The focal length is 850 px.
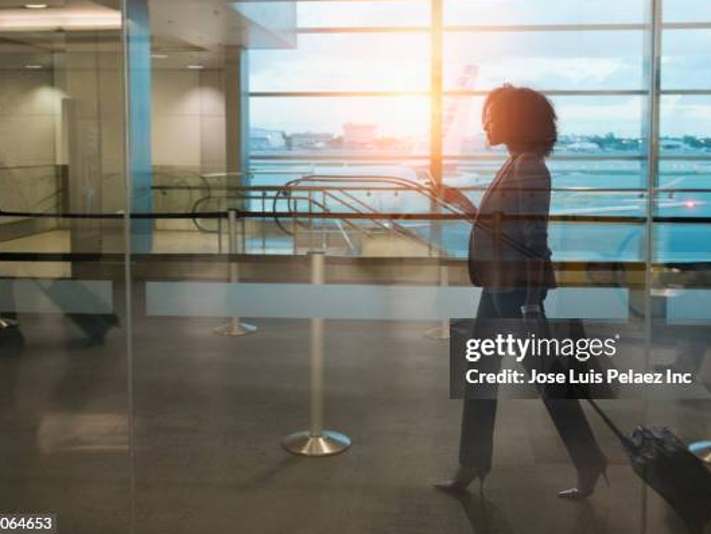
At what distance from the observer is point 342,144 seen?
325 cm

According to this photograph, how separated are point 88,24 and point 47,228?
3.15 ft

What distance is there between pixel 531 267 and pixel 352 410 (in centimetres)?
105

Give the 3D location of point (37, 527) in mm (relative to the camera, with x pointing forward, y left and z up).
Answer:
(3791, 1414, -1157)

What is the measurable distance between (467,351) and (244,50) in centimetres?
158

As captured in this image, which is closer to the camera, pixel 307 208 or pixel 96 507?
pixel 307 208

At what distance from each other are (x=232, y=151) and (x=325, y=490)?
1.58 metres

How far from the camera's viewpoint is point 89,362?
4110 mm

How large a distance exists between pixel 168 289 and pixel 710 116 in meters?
2.43

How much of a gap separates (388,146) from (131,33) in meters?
1.31

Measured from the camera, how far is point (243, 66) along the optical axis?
3.15m

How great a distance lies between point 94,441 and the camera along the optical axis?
408 centimetres

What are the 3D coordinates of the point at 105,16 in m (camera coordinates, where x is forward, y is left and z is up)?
(3.80, 1.11, 1.11)

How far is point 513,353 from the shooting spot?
3.70m

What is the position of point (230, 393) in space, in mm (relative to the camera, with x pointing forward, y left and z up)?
(3937, 577, -584)

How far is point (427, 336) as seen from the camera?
369 cm

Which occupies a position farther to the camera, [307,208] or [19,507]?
[19,507]

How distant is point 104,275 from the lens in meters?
3.92

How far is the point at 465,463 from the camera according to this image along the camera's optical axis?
3.76m

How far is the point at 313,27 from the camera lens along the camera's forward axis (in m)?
3.36
